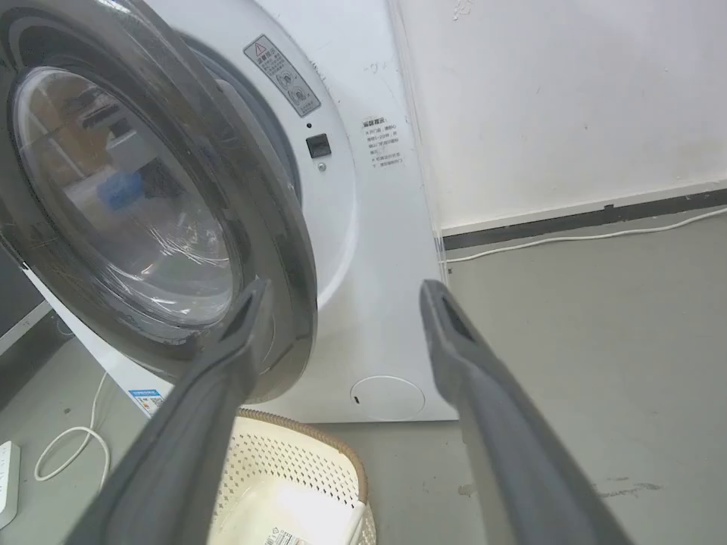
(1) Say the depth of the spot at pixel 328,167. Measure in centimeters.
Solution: Somewhere near 39.0 cm.
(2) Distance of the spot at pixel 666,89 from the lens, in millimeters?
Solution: Depth: 770 mm.
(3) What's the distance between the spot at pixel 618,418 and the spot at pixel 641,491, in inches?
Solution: I'd say 4.2 in.
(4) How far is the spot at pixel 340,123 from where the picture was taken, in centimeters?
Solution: Roughly 36.1 cm from the viewpoint.
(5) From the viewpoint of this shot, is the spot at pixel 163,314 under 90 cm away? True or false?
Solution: True.
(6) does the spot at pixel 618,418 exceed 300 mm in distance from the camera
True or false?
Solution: True.
